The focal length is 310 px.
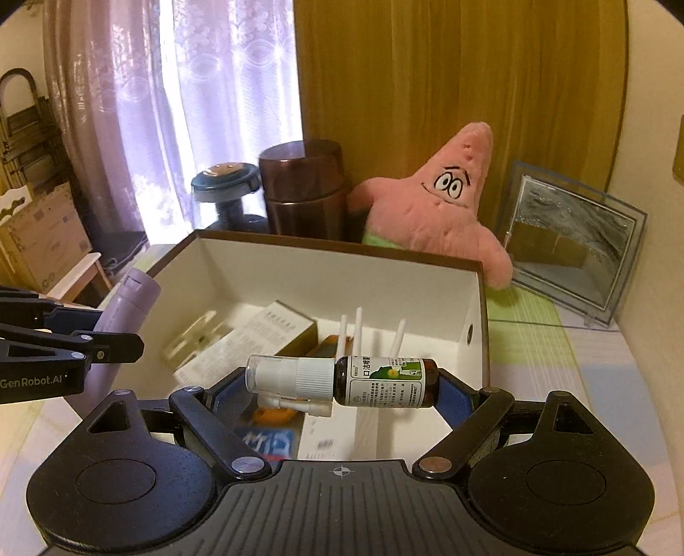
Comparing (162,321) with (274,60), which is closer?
(162,321)

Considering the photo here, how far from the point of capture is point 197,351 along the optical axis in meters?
0.340

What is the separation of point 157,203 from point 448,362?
66.95 inches

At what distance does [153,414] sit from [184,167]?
5.140 ft

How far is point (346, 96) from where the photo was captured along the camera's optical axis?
0.378 metres

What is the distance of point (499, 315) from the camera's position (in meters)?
0.398

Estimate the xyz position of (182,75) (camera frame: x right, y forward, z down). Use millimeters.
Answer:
(-704, 1037, -978)

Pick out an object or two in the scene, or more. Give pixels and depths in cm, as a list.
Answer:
- table (576, 364): 32.1 cm
- small spray bottle (342, 383): 12.3 cm
- pink star plush (444, 214): 35.5 cm

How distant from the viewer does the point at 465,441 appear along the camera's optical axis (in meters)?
0.065

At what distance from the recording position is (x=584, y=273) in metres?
0.363

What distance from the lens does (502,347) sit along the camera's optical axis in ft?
1.170

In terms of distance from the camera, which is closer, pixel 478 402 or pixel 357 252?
pixel 478 402

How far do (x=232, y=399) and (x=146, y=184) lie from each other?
5.769 ft

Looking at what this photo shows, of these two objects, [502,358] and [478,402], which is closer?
[478,402]

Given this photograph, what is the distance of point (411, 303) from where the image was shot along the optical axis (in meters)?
0.346

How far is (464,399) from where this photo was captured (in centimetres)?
10.0

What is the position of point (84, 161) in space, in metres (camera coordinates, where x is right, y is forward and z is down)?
(-1.539, 1.321, -0.810)

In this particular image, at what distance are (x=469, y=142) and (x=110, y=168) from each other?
1839 millimetres
